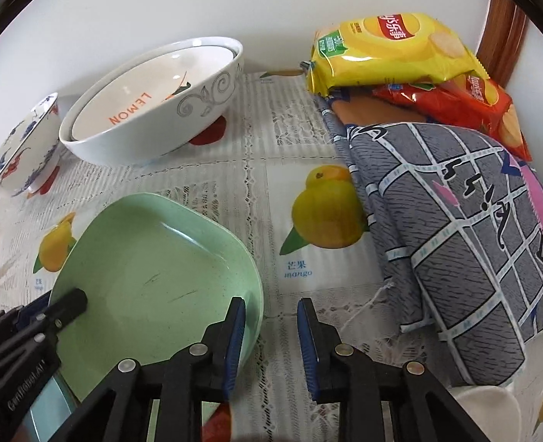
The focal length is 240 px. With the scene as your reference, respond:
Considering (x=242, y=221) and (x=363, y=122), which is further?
(x=363, y=122)

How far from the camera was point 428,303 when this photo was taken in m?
0.097

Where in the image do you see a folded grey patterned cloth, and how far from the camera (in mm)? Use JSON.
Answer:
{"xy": [467, 229], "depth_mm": 96}

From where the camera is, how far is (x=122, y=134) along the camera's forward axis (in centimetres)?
13.5

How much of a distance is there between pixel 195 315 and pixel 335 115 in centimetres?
20.9

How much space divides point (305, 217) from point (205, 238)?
0.220ft

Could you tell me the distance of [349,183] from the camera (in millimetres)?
165

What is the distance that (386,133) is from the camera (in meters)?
0.138

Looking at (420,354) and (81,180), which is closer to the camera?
(420,354)

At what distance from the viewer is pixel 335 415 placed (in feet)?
0.321

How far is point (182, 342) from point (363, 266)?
123mm

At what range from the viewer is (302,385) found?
10.9 cm

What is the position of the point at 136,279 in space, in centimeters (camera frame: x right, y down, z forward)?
(-9.3, 3.8, 14.1)

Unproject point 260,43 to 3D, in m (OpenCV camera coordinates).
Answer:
(-0.015, -0.246, 0.262)

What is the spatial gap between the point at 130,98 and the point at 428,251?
1.089ft

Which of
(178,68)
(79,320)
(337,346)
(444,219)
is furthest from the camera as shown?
(178,68)

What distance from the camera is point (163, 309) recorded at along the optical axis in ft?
0.435

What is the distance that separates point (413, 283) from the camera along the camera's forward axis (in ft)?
0.356
